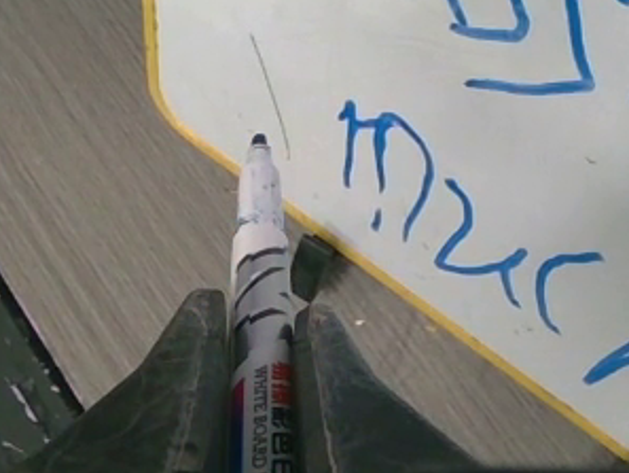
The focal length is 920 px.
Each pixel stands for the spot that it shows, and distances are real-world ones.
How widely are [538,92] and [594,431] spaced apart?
14.5cm

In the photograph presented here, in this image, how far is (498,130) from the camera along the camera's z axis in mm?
259

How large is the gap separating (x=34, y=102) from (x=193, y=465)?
37.1cm

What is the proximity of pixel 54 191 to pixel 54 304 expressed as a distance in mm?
52

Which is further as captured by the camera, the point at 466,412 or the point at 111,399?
the point at 466,412

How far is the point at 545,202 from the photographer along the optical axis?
26.6cm

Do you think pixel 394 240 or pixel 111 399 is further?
pixel 394 240

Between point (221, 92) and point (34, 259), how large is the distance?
14.3 cm

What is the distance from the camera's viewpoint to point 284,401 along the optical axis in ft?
0.384

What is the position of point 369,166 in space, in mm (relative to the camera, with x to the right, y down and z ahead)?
(18, -24, 310)

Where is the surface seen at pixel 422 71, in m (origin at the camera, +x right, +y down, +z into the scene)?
(0.031, -0.047, 0.262)

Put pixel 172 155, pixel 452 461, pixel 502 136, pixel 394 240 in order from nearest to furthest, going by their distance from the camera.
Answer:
pixel 452 461
pixel 502 136
pixel 394 240
pixel 172 155

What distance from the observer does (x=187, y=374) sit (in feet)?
0.357

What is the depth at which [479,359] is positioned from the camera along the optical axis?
1.200 feet

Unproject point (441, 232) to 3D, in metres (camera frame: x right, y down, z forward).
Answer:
(0.042, -0.002, 0.309)

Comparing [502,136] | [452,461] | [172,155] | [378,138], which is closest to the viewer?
[452,461]

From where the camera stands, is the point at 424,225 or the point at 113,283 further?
the point at 113,283

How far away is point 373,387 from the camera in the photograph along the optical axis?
0.105m

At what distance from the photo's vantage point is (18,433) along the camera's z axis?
16.69 inches

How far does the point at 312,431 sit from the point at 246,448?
0.019m

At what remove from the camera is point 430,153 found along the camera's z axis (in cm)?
28.4

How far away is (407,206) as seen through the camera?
0.311 m

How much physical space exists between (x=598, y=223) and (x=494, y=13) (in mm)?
68
